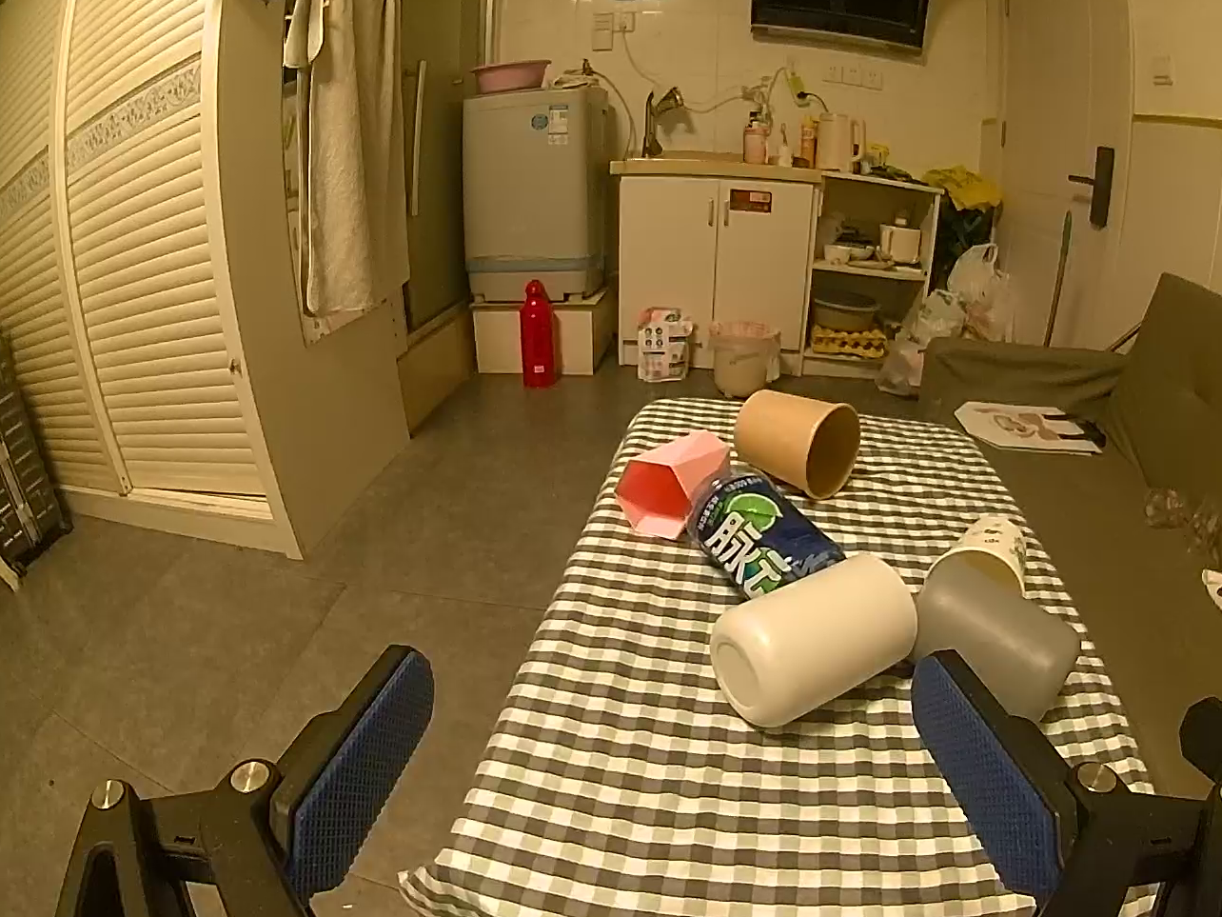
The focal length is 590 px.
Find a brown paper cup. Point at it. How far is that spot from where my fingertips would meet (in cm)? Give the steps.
Where the fingertips would meet: pixel (669, 639), depth ≈ 13.1 cm
Brown paper cup: pixel (805, 442), depth ≈ 46.6 cm
Ahead = object depth − fingertip depth = 46.6 − 13.1 = 33.5 cm
Right of the fingertips ≈ 10.9 cm
Down from the fingertips ≈ -7.0 cm
Total distance = √(ahead² + right² + down²) = √(33.5² + 10.9² + (-7.0)²) = 35.9 cm
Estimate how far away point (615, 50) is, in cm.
193.6
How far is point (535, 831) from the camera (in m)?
0.240
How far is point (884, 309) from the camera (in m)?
2.215
